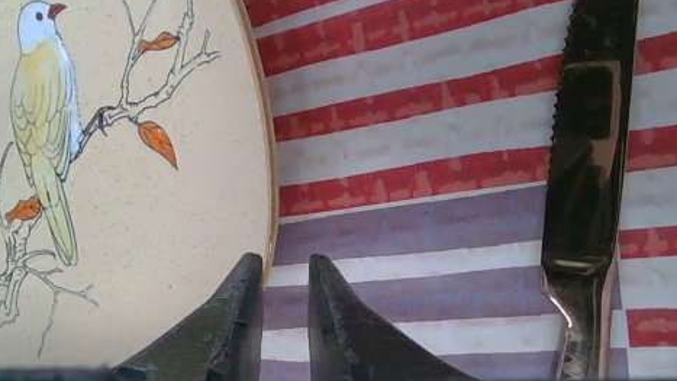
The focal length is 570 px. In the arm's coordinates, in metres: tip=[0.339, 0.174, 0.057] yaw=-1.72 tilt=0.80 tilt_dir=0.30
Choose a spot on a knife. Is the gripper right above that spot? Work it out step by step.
Knife: pixel (596, 77)
Going straight down, the gripper lands at: (339, 225)
Offset right in the image: about 0.072 m
Offset up in the image: about 0.049 m
Image right, in the arm's axes = (cos(yaw), sin(yaw)) = (cos(-1.72), sin(-1.72)) = (-0.149, -0.989)
Image up, in the arm's axes = (-sin(yaw), cos(yaw)) = (0.989, -0.149)
Move = offset right * image right + offset up * image up = 0.072 * (-0.149, -0.989) + 0.049 * (0.989, -0.149) = (0.038, -0.079) m
Goal = tip + move = (0.339, 0.174) + (0.038, -0.079) = (0.377, 0.095) m
Length of the move = sqrt(0.038^2 + (-0.079)^2) = 0.088 m
Lined up (within 0.02 m)? 0.088 >= 0.02, so no
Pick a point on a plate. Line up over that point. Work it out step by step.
Plate: pixel (64, 106)
Going straight down, the gripper lands at: (339, 225)
Offset right in the image: about -0.112 m
Offset up in the image: about 0.038 m
Image right, in the arm's axes = (cos(yaw), sin(yaw)) = (cos(-1.72), sin(-1.72)) = (-0.149, -0.989)
Image up, in the arm's axes = (-sin(yaw), cos(yaw)) = (0.989, -0.149)
Move = offset right * image right + offset up * image up = -0.112 * (-0.149, -0.989) + 0.038 * (0.989, -0.149) = (0.054, 0.105) m
Goal = tip + move = (0.339, 0.174) + (0.054, 0.105) = (0.393, 0.279) m
Length of the move = sqrt(0.054^2 + 0.105^2) = 0.118 m
Already lined up (within 0.02 m)? 0.118 >= 0.02, so no
